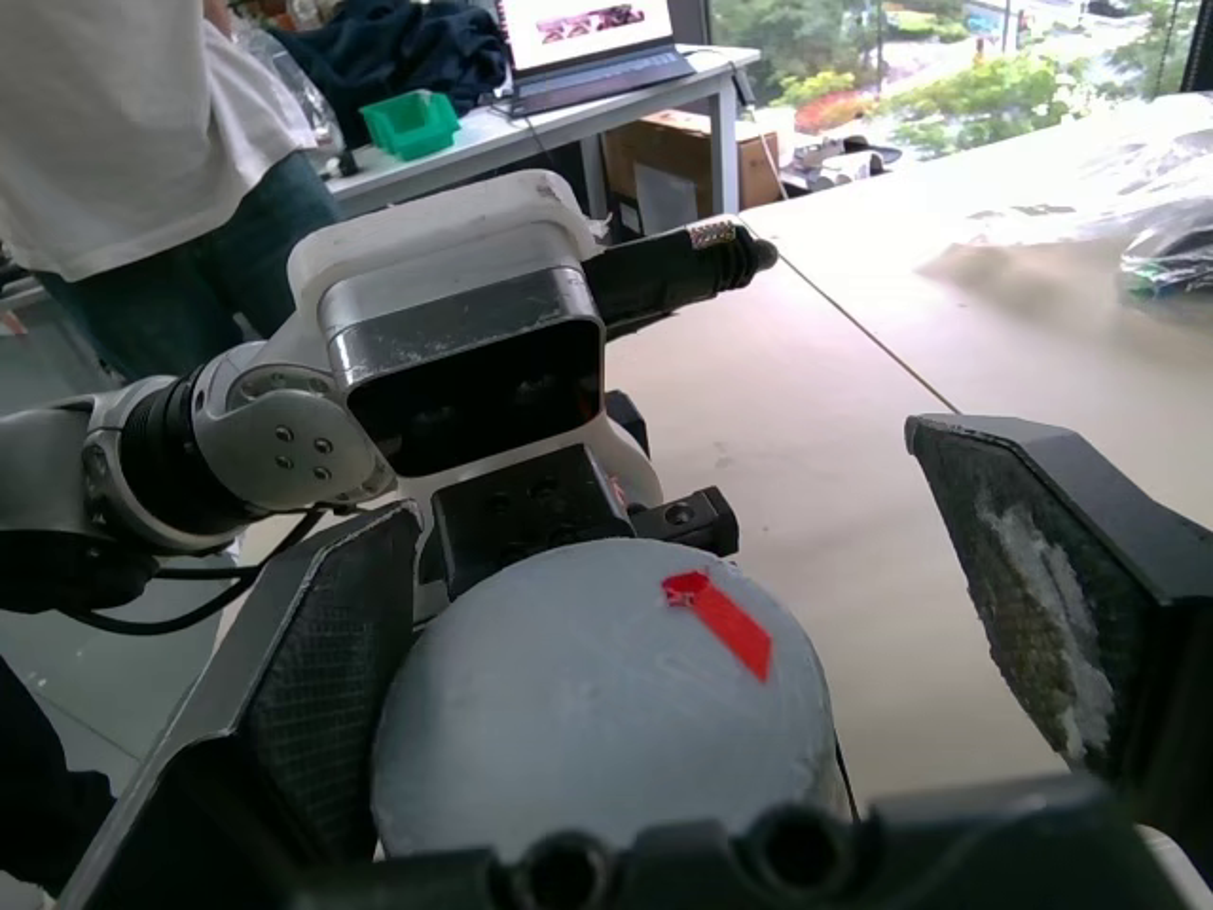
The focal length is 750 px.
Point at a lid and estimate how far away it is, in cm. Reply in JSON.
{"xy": [607, 728], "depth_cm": 7.4}
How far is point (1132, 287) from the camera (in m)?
0.421
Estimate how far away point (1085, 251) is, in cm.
46.7
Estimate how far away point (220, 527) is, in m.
0.259
